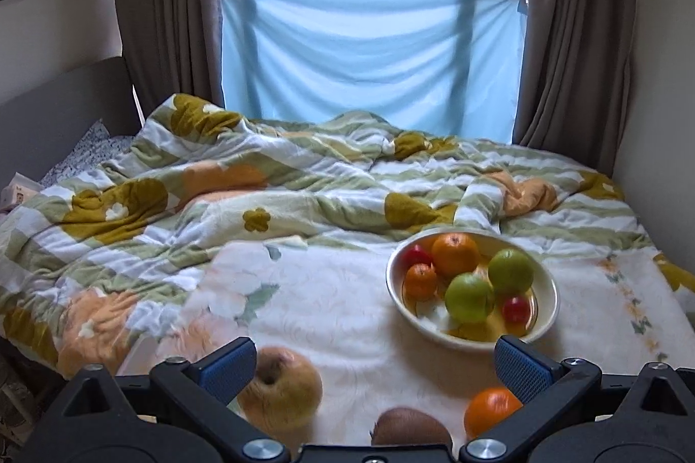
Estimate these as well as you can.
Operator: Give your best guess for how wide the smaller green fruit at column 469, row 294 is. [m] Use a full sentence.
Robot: Measured across, the smaller green fruit at column 469, row 294 comes to 0.050 m.
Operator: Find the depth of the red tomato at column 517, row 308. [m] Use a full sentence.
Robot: The distance between the camera and the red tomato at column 517, row 308 comes out to 0.373 m.
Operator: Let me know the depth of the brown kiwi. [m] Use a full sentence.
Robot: From the lens, the brown kiwi is about 0.257 m away.
